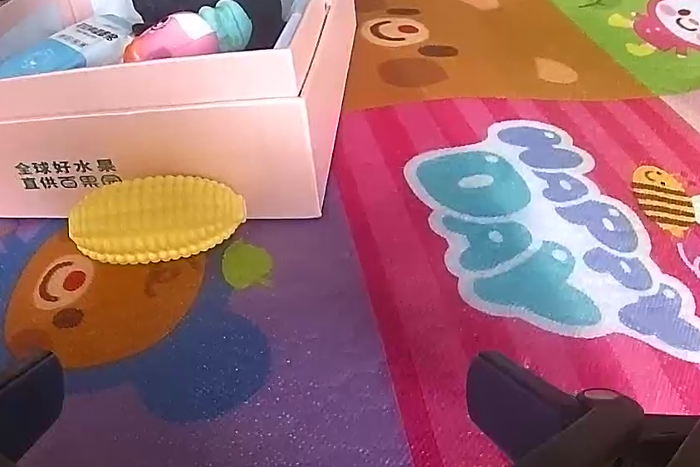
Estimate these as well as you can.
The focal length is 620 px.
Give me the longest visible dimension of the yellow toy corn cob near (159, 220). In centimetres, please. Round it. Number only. 7
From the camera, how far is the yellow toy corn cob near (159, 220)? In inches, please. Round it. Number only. 8
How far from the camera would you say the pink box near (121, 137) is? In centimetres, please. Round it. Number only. 22
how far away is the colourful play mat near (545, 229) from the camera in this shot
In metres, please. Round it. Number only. 0.20
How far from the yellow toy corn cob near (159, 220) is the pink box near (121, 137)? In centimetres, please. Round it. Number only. 3
